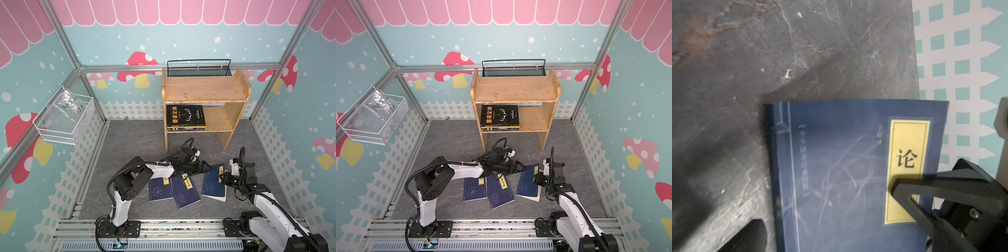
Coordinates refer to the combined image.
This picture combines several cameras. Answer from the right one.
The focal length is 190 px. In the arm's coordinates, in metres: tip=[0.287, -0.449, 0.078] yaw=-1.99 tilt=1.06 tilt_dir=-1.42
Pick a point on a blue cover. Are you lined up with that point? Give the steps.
Blue cover: pixel (837, 193)
Going straight down, the gripper lands at: (767, 204)
Offset right in the picture ≈ 0.039 m
Offset up in the picture ≈ 0.002 m
Picture right, in the arm's axes = (cos(yaw), sin(yaw)) = (cos(-1.99), sin(-1.99)) = (-0.407, -0.913)
Picture up, in the arm's axes = (-sin(yaw), cos(yaw)) = (0.913, -0.407)
Move = offset right · picture right + offset up · picture up = 0.039 · (-0.407, -0.913) + 0.002 · (0.913, -0.407) = (-0.014, -0.036) m
New position = tip + move = (0.287, -0.449) + (-0.014, -0.036) = (0.273, -0.485) m
Length of the move = √((-0.014)² + (-0.036)²) = 0.039 m
Lined up (within 0.02 m)? 0.039 ≥ 0.02, so no
